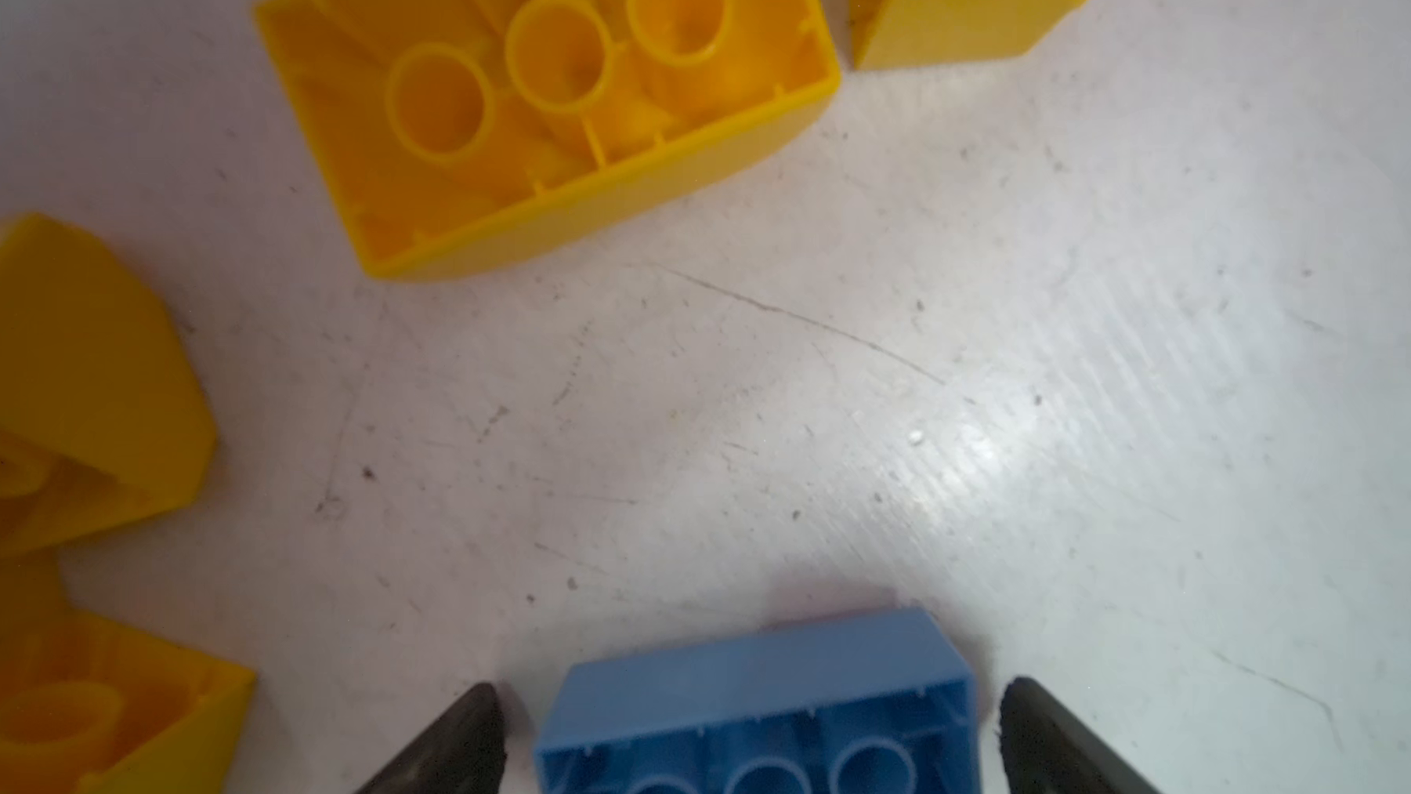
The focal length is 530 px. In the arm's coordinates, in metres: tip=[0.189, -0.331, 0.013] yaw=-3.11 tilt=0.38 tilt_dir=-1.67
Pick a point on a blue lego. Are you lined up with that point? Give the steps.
Blue lego: at (763, 770)
Spot straight below the gripper: (741, 722)
Gap right in the image ≈ 0.003 m
Gap up in the image ≈ -0.001 m
Image right, in the arm's axes = (cos(yaw), sin(yaw)) = (cos(-3.11), sin(-3.11)) = (-1.000, -0.032)
Image up, in the arm's axes = (-sin(yaw), cos(yaw)) = (0.032, -1.000)
Move = gap right × image right + gap up × image up = 0.003 × (-1.000, -0.032) + (-0.001) × (0.032, -1.000) = (-0.003, 0.001) m
Goal = tip + move = (0.189, -0.331) + (-0.003, 0.001) = (0.186, -0.330) m
Length of the move = √((-0.003)² + 0.001²) = 0.003 m
Lined up (within 0.02 m)? 0.003 < 0.02, so yes
